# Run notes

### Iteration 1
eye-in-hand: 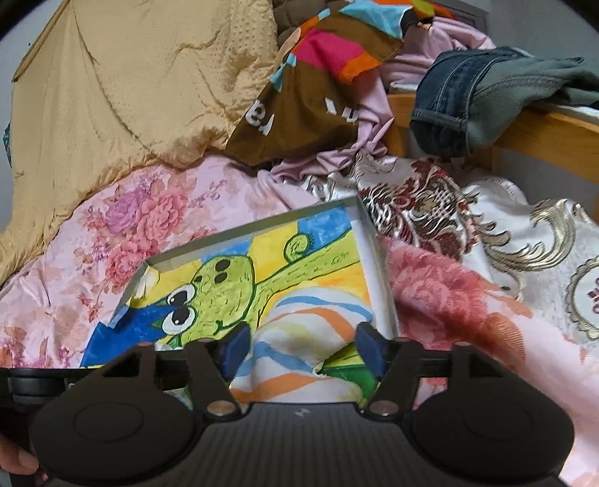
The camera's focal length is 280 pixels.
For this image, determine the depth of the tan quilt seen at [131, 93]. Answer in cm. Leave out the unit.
65.6
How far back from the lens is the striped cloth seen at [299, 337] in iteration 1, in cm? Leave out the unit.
17.3

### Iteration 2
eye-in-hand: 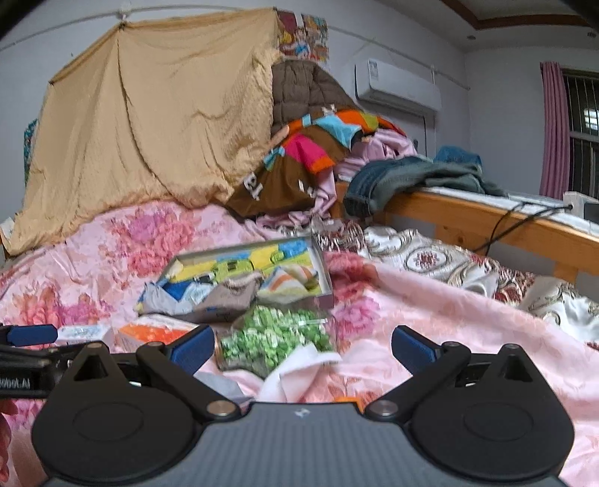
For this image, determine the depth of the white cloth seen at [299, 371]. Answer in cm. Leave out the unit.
27.1
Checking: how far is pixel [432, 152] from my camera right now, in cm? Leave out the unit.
213.9
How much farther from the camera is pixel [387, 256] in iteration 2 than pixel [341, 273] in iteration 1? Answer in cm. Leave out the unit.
20.3
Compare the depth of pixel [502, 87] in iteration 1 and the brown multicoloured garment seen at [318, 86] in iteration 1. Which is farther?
brown multicoloured garment seen at [318, 86] in iteration 1

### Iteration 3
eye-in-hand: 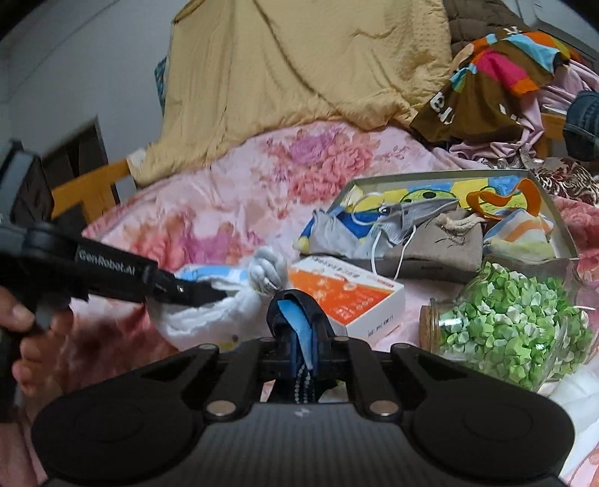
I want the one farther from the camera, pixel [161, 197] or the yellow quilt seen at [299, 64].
yellow quilt seen at [299, 64]
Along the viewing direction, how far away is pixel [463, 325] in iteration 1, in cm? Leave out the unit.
16.4
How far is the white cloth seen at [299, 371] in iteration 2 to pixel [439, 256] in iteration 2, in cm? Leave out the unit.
31.2
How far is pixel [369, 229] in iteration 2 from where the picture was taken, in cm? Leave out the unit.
58.5
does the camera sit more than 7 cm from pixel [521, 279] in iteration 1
yes
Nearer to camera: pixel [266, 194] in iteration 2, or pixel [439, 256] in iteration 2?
pixel [439, 256] in iteration 2
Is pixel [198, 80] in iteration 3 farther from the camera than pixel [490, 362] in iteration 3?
yes
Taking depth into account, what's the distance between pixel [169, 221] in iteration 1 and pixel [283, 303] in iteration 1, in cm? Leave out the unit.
44.9
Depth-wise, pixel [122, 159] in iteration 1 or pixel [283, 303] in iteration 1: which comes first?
pixel [283, 303] in iteration 1
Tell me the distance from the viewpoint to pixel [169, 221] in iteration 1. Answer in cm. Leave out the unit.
55.6
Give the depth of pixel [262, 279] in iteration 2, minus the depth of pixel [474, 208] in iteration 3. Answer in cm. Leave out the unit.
20.9
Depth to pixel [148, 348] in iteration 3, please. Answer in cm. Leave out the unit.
23.3
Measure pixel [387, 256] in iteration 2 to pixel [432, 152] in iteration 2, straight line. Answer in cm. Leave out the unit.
213.5
